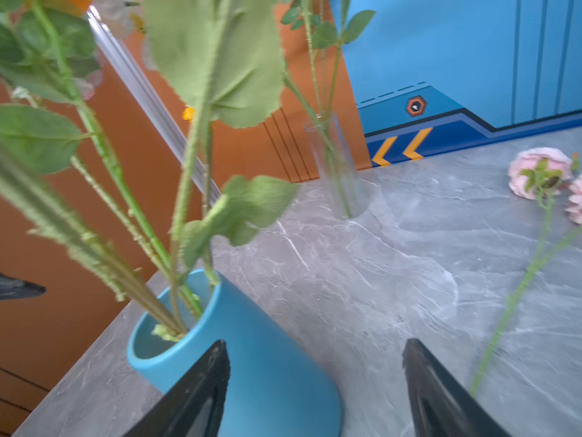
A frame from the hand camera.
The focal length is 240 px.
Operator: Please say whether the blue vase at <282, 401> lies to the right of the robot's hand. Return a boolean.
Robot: False
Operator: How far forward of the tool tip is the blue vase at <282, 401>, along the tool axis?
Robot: Approx. 5.1 centimetres.
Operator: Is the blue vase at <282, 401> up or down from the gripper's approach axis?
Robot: Down.
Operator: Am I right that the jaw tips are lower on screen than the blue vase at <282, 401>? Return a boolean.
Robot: False.
